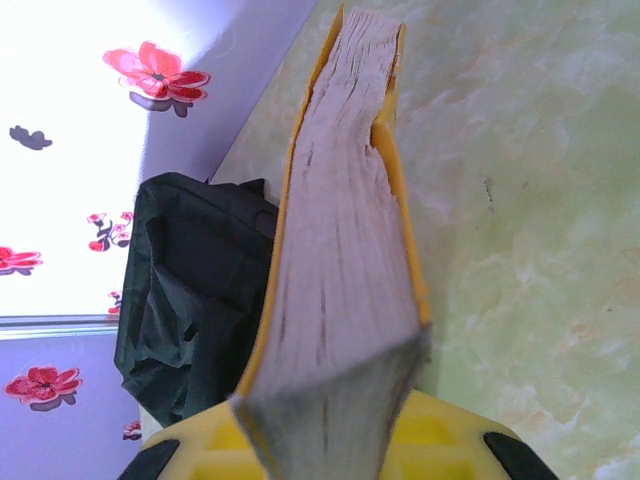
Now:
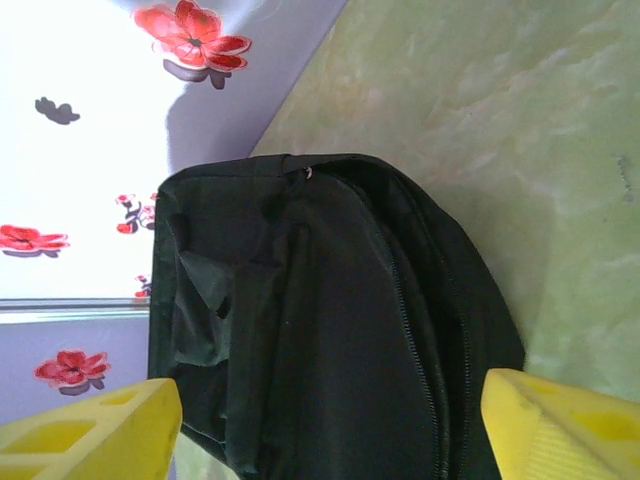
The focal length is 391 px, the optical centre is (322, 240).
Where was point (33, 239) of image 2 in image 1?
[6, 257]
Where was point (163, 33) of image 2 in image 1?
[128, 69]
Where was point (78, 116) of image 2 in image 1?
[50, 142]
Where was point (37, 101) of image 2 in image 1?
[11, 129]
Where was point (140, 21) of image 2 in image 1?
[108, 59]
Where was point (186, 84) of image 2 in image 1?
[151, 113]
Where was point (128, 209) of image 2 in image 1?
[99, 228]
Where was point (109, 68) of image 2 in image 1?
[79, 100]
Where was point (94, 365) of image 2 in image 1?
[66, 381]
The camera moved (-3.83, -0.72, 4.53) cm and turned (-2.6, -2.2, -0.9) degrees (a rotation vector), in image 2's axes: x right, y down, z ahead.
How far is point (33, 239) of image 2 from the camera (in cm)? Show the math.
In image 1: (6, 257)
Lens distortion: small
With the camera's turn undone = (6, 257) rotated by (2.6, 2.2, 0.9) degrees = (30, 234)
Shift in y = 234 - 239 = -5 px, too small to triangulate
Depth ≈ 58.9 cm
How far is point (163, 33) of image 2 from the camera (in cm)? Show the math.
In image 1: (128, 69)
Lens distortion: small
With the camera's turn undone = (128, 69) rotated by (2.6, 2.2, 0.9) degrees = (145, 48)
Shift in x = 145 - 163 = -18 px
Pixels from centre = 145 - 322 = -177 px
Depth = (focal length * move right - pixels from centre * move ahead) / shift = (391 * (-3.83) - (-177) * 4.53) / (-18) = (-1497.53 - (-801.81)) / (-18) = -695.72 / (-18) = 38.7 cm
